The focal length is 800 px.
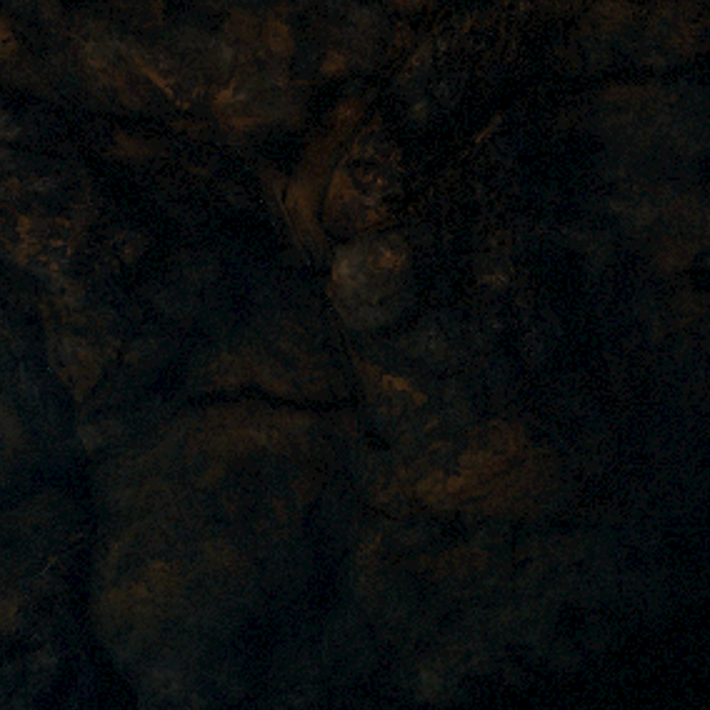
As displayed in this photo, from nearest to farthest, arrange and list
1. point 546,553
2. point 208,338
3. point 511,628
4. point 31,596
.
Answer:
point 511,628 < point 546,553 < point 31,596 < point 208,338

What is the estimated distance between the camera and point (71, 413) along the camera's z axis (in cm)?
542

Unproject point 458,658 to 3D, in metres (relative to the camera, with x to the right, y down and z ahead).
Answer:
(0.48, 1.41, 3.49)

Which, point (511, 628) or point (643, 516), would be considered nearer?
point (511, 628)

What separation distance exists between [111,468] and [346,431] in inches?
57.1

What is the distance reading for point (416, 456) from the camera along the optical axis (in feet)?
12.6

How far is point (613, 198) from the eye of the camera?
4.30 meters

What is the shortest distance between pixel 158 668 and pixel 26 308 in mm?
2432

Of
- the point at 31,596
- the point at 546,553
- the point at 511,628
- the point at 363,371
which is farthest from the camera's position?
the point at 31,596

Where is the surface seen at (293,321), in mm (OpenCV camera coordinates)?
(-347, -153, 4671)

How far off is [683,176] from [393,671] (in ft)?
9.47

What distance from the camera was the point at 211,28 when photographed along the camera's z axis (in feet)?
12.0

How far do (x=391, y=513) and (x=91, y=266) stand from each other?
2429 mm

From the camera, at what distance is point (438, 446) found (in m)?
3.85

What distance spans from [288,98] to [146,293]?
184 centimetres

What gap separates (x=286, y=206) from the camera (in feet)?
13.1

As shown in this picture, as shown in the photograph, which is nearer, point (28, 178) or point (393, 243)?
point (393, 243)

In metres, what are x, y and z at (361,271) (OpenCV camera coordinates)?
(0.03, -0.35, 3.79)

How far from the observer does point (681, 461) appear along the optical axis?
4.29 metres

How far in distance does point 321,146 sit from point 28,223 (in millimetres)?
1957

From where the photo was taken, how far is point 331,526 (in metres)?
4.39

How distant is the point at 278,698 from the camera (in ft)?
13.4

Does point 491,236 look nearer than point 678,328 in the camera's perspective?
Yes
